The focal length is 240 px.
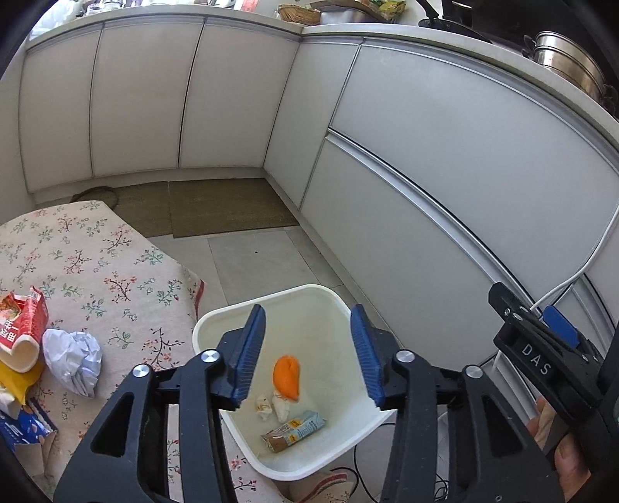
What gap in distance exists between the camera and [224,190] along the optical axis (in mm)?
977

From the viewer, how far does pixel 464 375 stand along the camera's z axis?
63mm

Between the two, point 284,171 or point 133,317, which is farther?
point 284,171

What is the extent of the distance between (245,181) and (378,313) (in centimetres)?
85.1

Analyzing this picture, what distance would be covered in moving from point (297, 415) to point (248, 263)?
47.0 centimetres

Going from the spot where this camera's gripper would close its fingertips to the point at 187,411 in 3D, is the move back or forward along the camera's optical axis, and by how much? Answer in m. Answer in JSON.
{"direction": "back", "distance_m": 0.081}

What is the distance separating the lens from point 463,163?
36.4 centimetres

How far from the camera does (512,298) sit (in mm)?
117

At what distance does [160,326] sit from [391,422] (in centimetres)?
55.8

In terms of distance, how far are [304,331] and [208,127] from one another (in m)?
0.862

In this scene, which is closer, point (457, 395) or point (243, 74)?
point (457, 395)

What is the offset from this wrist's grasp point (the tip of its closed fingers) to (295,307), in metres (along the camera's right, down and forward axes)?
(-0.021, 0.050, 0.236)

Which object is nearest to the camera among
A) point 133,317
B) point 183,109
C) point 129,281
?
point 133,317

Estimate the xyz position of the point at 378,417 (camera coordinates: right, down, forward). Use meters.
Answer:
(0.086, 0.204, 0.235)

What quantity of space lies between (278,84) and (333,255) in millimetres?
744

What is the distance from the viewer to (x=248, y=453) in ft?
0.546

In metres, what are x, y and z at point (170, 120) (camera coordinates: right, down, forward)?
(-0.537, -0.512, 0.701)

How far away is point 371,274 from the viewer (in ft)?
2.020

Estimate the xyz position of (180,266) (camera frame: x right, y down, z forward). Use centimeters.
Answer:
(-20.1, 2.0, 33.3)

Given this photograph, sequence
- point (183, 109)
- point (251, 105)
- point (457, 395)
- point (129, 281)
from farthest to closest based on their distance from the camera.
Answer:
1. point (251, 105)
2. point (183, 109)
3. point (129, 281)
4. point (457, 395)

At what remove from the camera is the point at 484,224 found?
351 mm

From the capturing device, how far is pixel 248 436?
1.137 feet

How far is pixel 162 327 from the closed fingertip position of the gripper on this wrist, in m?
0.214

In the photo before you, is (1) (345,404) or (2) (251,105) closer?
(1) (345,404)

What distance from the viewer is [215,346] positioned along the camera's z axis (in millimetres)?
279

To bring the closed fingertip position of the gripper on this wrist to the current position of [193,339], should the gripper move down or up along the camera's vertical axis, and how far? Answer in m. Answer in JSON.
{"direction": "down", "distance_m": 0.065}

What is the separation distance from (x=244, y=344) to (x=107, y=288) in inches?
11.70
